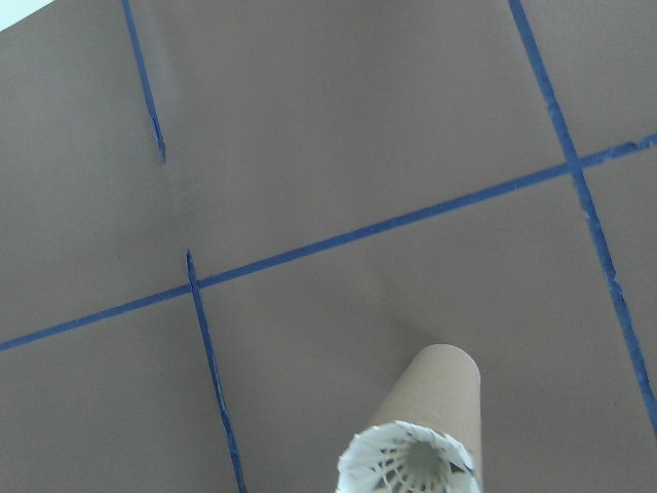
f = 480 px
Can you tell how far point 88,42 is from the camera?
roughly 0.551 m
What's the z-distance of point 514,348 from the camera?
roughly 0.410 m
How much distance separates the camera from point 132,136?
roughly 0.529 m
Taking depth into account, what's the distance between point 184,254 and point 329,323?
roughly 0.172 m
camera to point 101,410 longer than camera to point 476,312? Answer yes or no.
yes
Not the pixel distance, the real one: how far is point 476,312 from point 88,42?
roughly 0.514 m
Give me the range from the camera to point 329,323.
roughly 0.457 m
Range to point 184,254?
roughly 0.506 m
